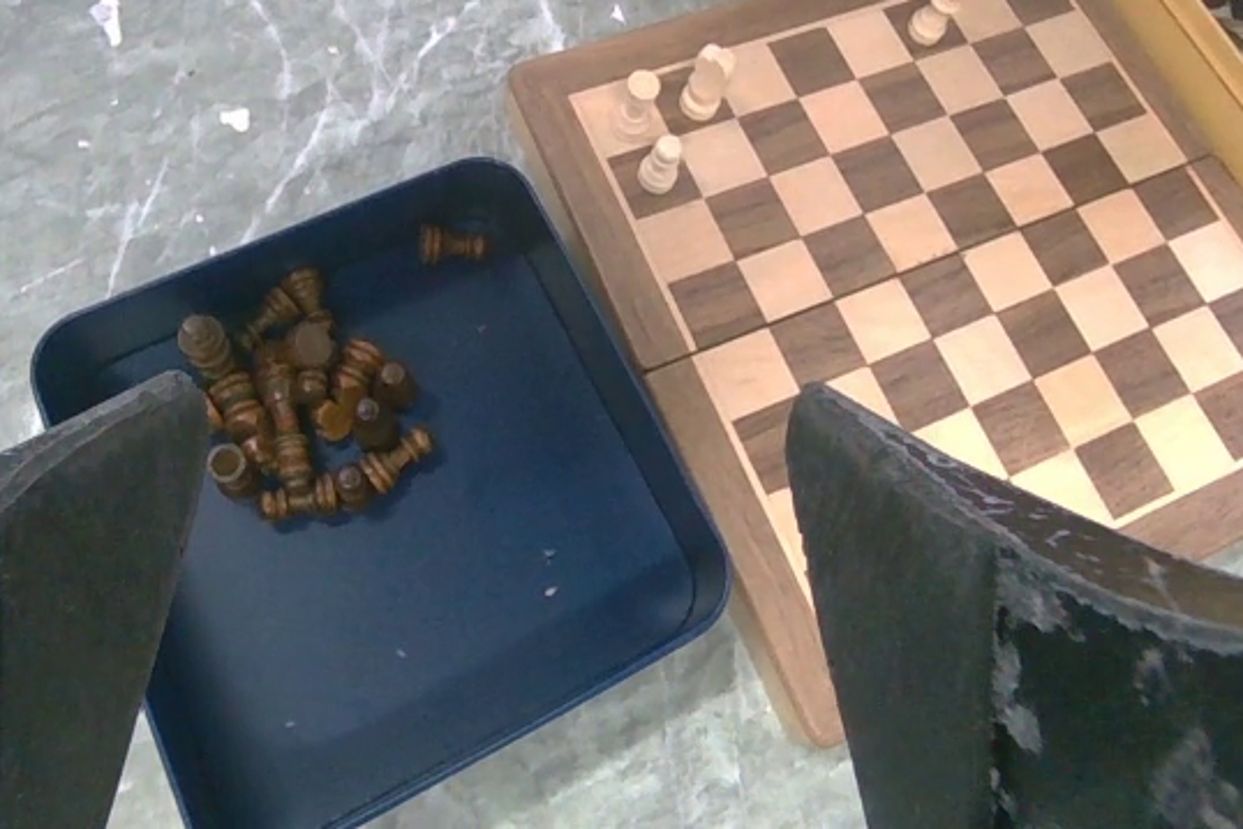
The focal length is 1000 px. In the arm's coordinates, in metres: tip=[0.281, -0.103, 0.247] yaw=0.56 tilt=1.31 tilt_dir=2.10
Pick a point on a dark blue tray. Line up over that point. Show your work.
Dark blue tray: pixel (382, 638)
Spot straight below the gripper: (445, 589)
Gap right in the image ≈ -0.021 m
Gap up in the image ≈ -0.017 m
Image right, in the arm's axes = (cos(yaw), sin(yaw)) = (cos(0.56), sin(0.56)) = (0.847, 0.531)
Image up, in the arm's axes = (-sin(yaw), cos(yaw)) = (-0.531, 0.847)
Move = gap right × image right + gap up × image up = -0.021 × (0.847, 0.531) + (-0.017) × (-0.531, 0.847) = (-0.009, -0.026) m
New position = tip + move = (0.281, -0.103) + (-0.009, -0.026) = (0.272, -0.129) m
Distance to move = √((-0.009)² + (-0.026)²) = 0.028 m
Lined up to begin with (within 0.02 m)? 0.028 ≥ 0.02, so no
